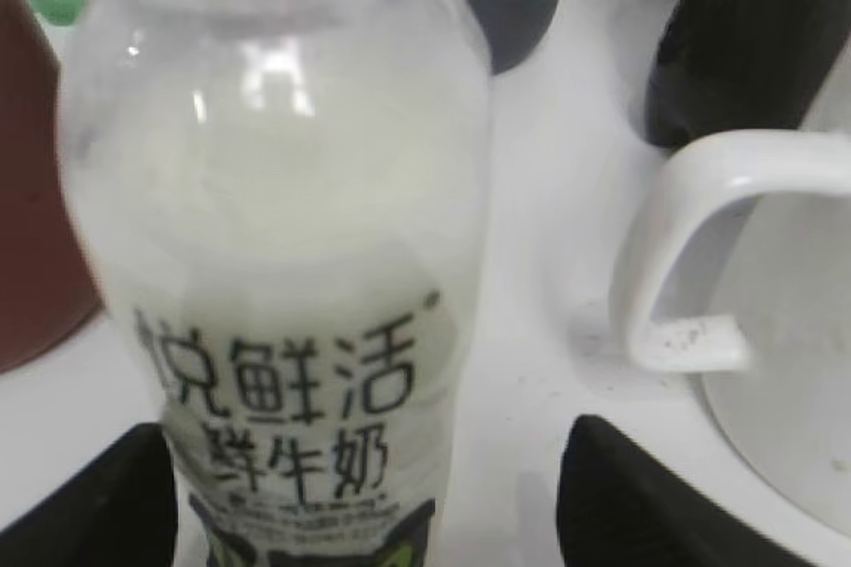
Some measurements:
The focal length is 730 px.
Q1. In this picture, how far from the camera is the white mug at pixel (777, 373)? Report lengths in centimeters. Use a full sentence.
A1. Seen from the camera, the white mug at pixel (777, 373) lies at a depth of 16.4 centimeters.

